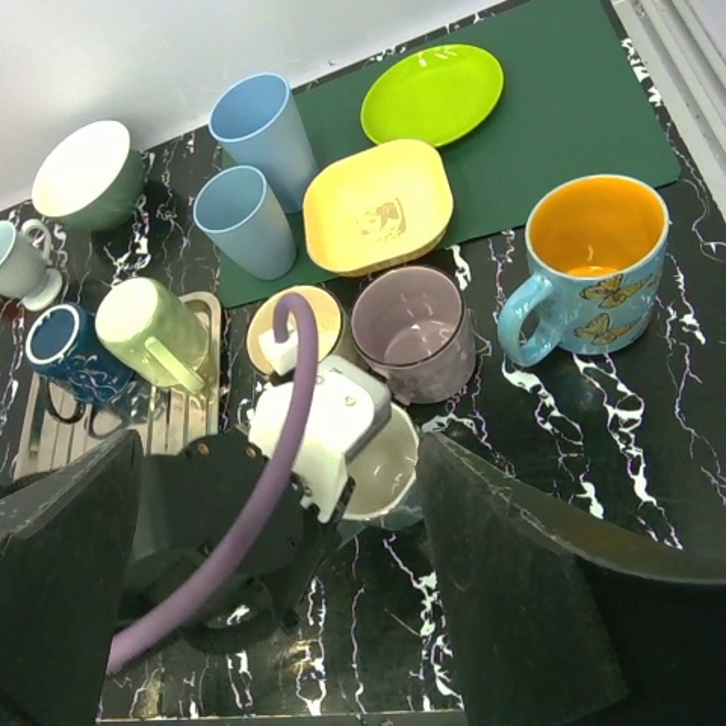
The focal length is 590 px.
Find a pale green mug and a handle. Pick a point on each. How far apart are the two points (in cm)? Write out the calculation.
Pale green mug: at (147, 325), depth: about 55.5 cm
Handle: at (183, 374), depth: about 57.1 cm
Difference in the image plane: about 5.5 cm
Depth difference = 57.1 - 55.5 = 1.6 cm
Straight-line distance = sqrt(difference in the image plane^2 + depth difference^2) = sqrt(5.5^2 + 1.6^2) = 5.7 cm
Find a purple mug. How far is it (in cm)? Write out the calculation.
Pixel: (412, 324)
Edge pixels: (397, 269), (430, 401)
Span in pixels = sqrt((430 - 397)^2 + (401 - 269)^2) = 136 px
Actual span: about 11.0 cm
Distance from the camera = focal length * actual span / span in pixels = 590 * 11.0 / 136 = 47.7 cm
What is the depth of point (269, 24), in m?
0.70
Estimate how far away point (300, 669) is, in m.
0.46
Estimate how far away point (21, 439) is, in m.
0.68
